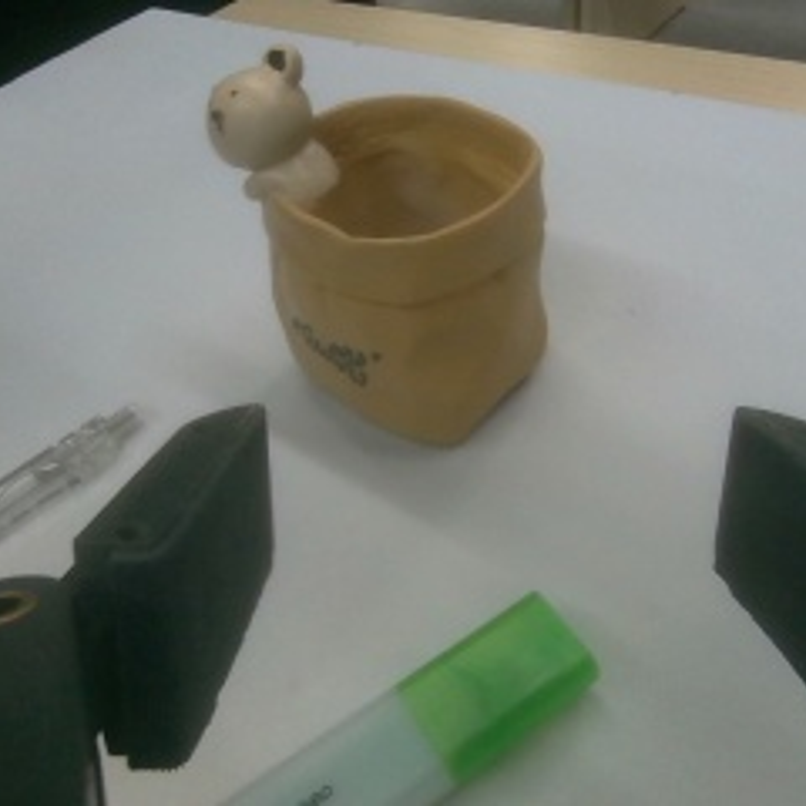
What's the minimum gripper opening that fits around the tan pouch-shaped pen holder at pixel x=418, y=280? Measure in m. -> 0.074 m
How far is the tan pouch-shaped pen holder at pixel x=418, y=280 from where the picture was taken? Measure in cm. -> 17.4 cm
